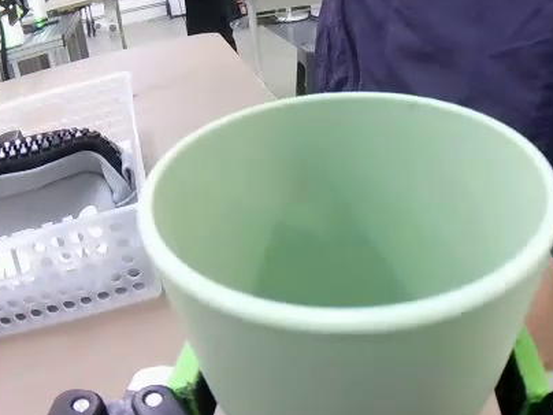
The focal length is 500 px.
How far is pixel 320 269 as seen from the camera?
0.133m

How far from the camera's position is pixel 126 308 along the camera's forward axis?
0.316 meters

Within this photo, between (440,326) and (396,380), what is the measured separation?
0.012m

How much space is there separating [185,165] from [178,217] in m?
0.010

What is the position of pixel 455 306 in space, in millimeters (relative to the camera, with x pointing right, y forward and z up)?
(23, 60, -13)

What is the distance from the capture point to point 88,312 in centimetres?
31.6

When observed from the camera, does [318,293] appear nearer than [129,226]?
Yes

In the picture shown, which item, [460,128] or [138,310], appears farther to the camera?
[138,310]

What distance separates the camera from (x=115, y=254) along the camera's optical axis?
299 mm

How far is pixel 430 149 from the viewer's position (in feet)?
0.356

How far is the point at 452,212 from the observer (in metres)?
0.111

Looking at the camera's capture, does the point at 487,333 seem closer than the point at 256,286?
Yes

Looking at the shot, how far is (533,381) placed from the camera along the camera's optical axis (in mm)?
96

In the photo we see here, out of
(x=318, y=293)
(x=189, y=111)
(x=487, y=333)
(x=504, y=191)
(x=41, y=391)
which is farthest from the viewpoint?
(x=189, y=111)

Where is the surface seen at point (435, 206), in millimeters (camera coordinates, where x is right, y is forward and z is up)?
(38, 114, 0)

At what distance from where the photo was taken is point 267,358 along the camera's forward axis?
0.069m

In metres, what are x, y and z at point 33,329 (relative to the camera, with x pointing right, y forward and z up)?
(-0.172, 0.318, -0.087)

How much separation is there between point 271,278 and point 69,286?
8.82 inches

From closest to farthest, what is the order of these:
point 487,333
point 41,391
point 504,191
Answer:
point 487,333 → point 504,191 → point 41,391

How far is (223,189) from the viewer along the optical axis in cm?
10.8

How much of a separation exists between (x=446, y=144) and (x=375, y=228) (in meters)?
0.031

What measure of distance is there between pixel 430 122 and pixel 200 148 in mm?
50

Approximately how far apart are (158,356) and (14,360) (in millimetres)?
113
